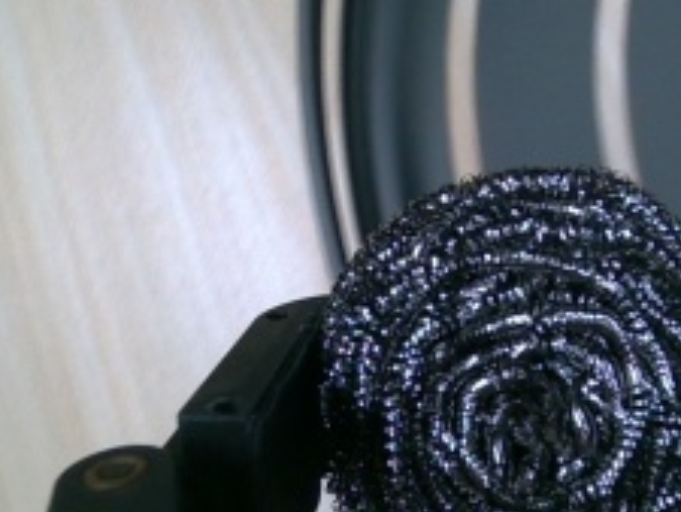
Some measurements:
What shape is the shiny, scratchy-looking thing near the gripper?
It is roughly round, with strands coiled in rings like a swirl.
Depth-wise, the spot at (591, 355) or the wooden table at (37, 204): which comes first?
spot at (591, 355)
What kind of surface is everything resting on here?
A pale, wood-grained surface
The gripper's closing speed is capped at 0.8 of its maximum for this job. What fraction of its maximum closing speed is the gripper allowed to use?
The gripper may close at up to 0.8 of its maximum speed.
the depth at the spot at (273, 265), in mm?
191
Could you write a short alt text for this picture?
A shiny metallic scouring pad beside a black gripper part, with a dark curved object behind it on a light wooden surface.
